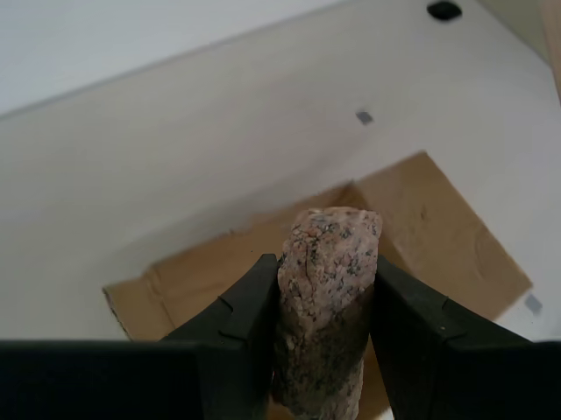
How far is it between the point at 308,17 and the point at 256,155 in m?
0.328

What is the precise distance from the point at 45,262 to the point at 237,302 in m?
0.400

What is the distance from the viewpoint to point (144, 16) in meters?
0.448

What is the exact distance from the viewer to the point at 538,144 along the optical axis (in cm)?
62.3

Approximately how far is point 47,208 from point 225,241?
22.9cm

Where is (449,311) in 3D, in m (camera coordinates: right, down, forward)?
(0.032, 0.019, 0.067)

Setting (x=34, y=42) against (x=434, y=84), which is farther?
(x=434, y=84)

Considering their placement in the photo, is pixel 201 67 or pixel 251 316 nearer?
pixel 251 316

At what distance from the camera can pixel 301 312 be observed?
8.3 cm

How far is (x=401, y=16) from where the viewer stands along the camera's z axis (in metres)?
0.697

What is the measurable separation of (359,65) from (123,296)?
0.554 metres

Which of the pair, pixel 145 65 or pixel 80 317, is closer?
pixel 80 317

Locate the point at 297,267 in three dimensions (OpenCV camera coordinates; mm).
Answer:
(2, 13, 84)

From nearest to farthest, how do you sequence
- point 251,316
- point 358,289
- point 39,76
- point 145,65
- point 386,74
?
point 251,316
point 358,289
point 39,76
point 145,65
point 386,74

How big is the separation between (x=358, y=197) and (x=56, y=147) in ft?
1.249

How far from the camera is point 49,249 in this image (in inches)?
15.08

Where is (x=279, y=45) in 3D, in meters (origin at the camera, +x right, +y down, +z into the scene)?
(-0.015, -0.290, 0.590)

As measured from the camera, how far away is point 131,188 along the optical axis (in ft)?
1.418

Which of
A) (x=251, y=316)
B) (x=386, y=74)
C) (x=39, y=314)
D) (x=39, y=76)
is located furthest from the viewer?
(x=386, y=74)

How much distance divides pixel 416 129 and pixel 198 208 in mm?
382

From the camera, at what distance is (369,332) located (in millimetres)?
93

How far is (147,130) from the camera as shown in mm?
471

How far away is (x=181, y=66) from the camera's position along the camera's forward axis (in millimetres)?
528
